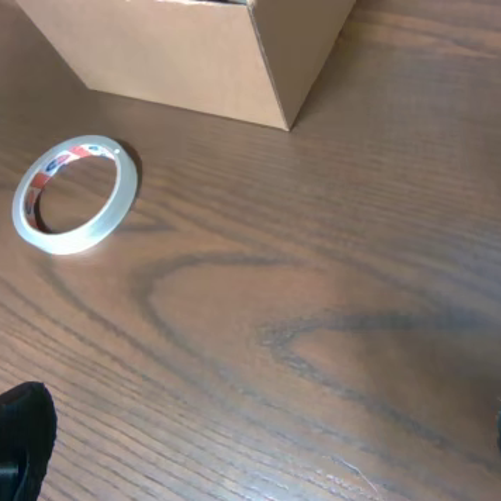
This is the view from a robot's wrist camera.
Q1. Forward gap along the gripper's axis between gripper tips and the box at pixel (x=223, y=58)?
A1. Roughly 22.7 cm.

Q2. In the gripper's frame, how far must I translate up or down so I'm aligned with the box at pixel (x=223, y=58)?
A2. Up by 6.3 cm.

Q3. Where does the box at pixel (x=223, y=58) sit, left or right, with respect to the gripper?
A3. Left.

